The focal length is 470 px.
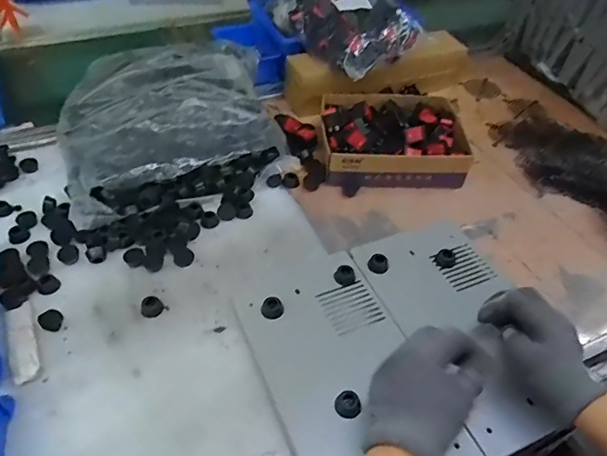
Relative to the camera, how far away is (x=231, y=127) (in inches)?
26.87

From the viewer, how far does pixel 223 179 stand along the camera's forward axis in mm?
650

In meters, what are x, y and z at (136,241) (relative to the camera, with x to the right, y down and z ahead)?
(-0.211, 0.017, 0.599)

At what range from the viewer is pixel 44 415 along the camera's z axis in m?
0.453

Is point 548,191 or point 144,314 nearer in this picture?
point 144,314

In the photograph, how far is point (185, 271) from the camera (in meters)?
0.574

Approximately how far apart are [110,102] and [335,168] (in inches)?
13.57

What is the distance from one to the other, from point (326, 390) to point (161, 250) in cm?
26.4

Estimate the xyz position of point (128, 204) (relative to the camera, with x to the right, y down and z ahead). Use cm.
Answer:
(-22.5, -3.0, 61.1)

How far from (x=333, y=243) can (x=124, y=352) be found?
28.5 centimetres

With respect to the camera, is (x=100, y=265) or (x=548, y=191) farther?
(x=548, y=191)

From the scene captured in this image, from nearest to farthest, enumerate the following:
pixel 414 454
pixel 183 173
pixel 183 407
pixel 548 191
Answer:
pixel 414 454 → pixel 183 407 → pixel 183 173 → pixel 548 191

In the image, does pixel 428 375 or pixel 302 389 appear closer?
pixel 428 375

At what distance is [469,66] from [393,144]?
0.931 ft

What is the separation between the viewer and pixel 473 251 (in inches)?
23.84

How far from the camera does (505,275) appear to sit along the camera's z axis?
61.7 cm

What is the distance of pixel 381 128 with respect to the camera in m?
0.728

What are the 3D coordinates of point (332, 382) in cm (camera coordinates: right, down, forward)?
(2.9, 15.4, 47.4)

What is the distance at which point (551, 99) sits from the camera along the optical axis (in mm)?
876

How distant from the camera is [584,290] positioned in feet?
1.963

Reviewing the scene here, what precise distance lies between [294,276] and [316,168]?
205 millimetres

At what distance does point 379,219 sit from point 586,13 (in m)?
0.487

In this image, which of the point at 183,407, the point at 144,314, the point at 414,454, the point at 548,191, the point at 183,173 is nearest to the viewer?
the point at 414,454
